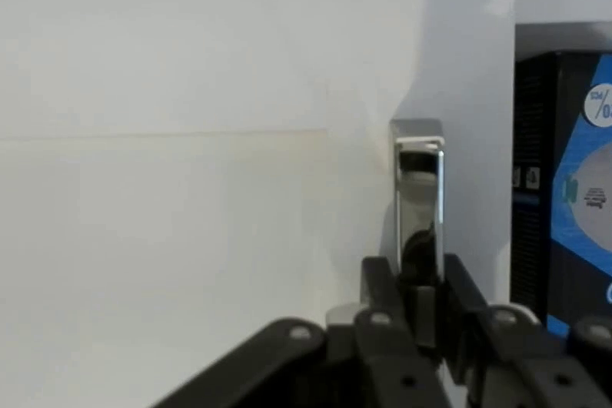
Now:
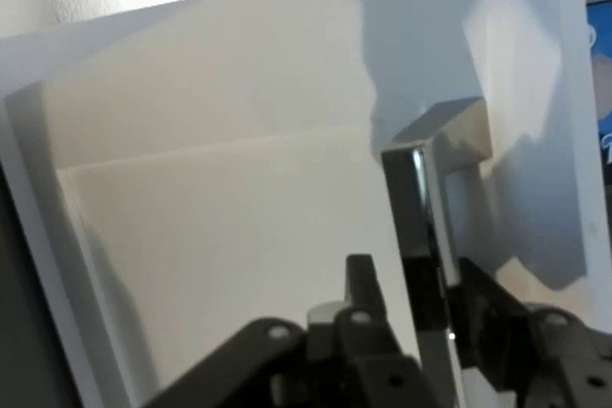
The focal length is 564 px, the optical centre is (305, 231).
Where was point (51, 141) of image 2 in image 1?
out of view
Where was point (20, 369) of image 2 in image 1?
out of view
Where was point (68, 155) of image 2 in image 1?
out of view
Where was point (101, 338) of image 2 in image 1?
out of view
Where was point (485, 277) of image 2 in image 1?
on the gripper
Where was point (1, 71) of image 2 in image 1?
out of view
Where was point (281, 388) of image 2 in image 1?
on the gripper
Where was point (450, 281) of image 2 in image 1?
on the gripper
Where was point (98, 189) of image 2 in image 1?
out of view
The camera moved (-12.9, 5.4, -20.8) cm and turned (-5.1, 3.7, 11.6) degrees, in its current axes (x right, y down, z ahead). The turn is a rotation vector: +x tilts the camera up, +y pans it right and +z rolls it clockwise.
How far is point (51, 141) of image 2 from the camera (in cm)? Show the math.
Same point in image 1: out of view, so can't triangulate
Estimated depth ≈ 42.6 cm
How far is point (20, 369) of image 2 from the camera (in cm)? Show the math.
Same point in image 1: out of view, so can't triangulate
Estimated depth ≈ 41.7 cm
